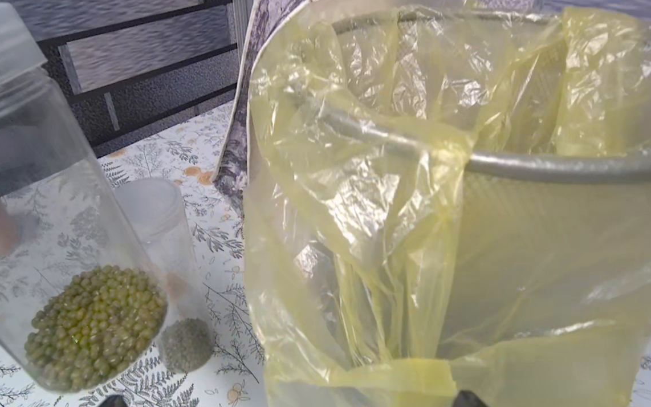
Query: What is the distance between the camera and the spot at (405,75)? Use inches. Number only.
Result: 12.5
Query: Check whether the distance from the camera to the spot at (568,380) is below 11 inches.
Result: Yes
Query: Estimate the real-world distance between the spot at (462,157) and the spot at (629,269). Use inches. Number only.
Result: 3.6
Query: Which sits in front relative to the camera, the spot at (629,269) or the spot at (462,157)?
Result: spot at (462,157)
Query: Compared with the spot at (56,257), is the spot at (473,12) closer to the camera?
Result: No
Query: distance from camera to the spot at (102,353)? Use inches. Number only.
Result: 5.8
Query: Estimate the distance that separates the spot at (473,12) and the spot at (56,257). Use inches. Number only.
Result: 13.3
Query: Judging from the image, how far is the spot at (405,75) from the spot at (102,353)? Use inches. Number only.
Result: 10.9
